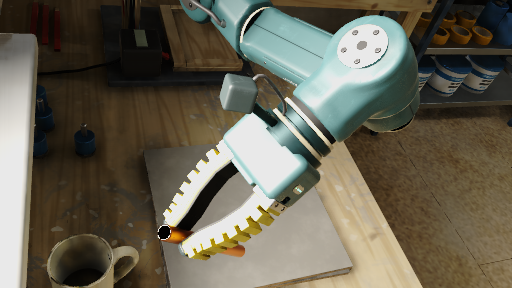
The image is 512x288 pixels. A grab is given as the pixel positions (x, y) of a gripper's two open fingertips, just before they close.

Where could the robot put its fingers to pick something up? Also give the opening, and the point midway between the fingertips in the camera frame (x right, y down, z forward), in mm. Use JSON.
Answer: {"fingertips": [[119, 59], [162, 54]], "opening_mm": 90, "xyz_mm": [-239, -182, 934]}

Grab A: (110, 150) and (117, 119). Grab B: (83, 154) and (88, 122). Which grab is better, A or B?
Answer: B

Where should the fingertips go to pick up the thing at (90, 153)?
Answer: [[67, 138], [101, 136]]

